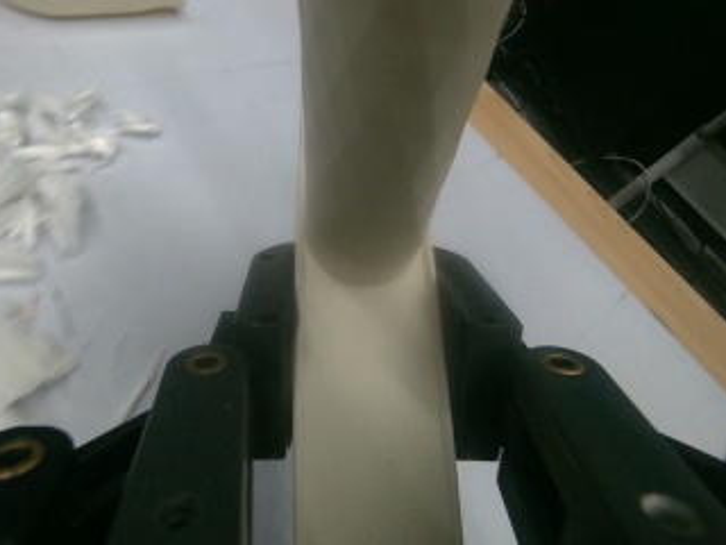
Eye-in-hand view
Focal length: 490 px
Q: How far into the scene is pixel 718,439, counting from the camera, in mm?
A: That's 284 mm.
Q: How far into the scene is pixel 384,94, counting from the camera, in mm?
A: That's 67 mm.
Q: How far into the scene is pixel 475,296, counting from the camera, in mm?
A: That's 89 mm.
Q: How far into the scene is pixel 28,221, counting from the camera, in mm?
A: That's 185 mm.
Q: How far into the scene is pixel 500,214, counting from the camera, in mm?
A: That's 313 mm.
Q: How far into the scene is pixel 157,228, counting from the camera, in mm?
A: That's 208 mm.
